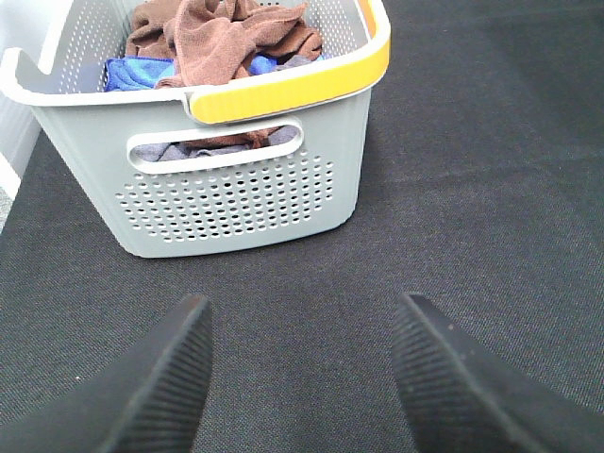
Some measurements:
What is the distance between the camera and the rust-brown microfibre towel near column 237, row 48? ~43.6 centimeters
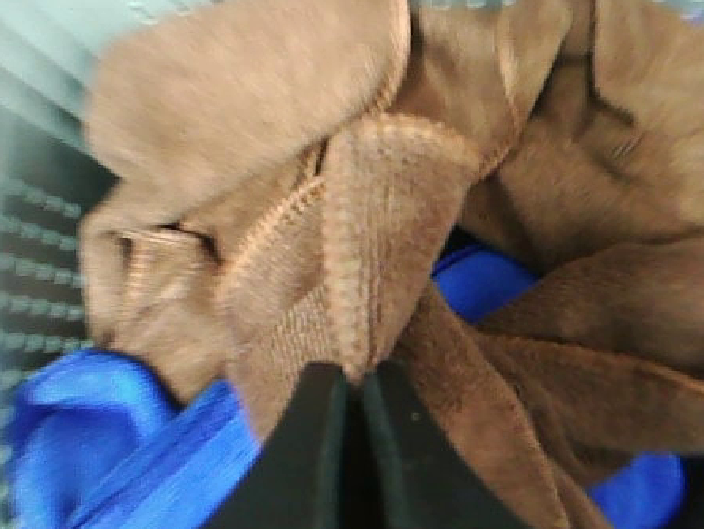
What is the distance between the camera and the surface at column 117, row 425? ~22.3 centimeters
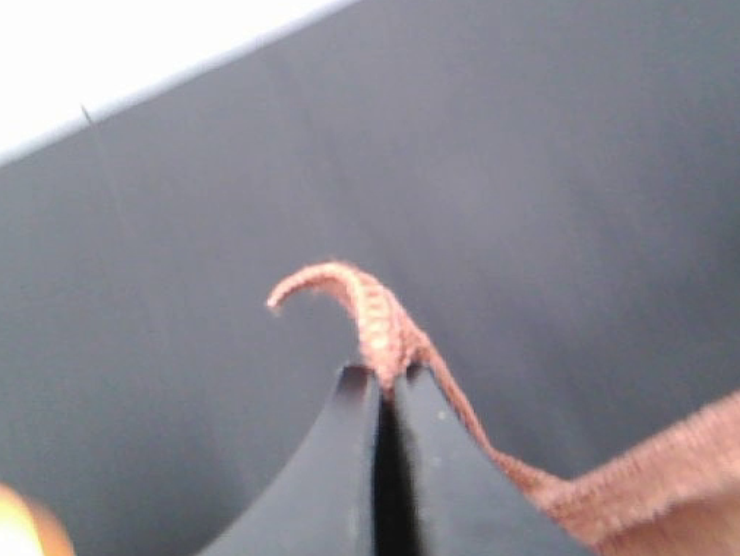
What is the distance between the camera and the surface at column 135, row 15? ~84.2 centimeters
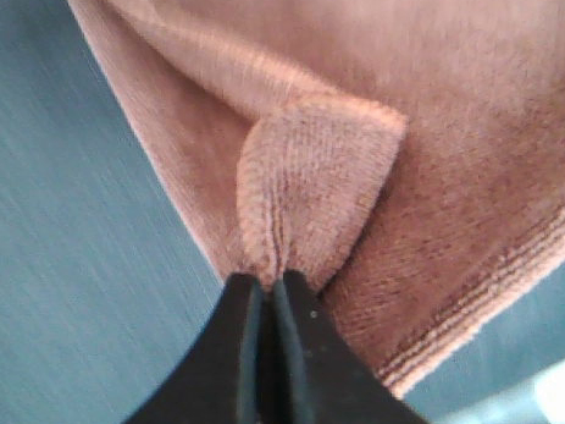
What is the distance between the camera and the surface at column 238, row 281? ~11.3 centimeters
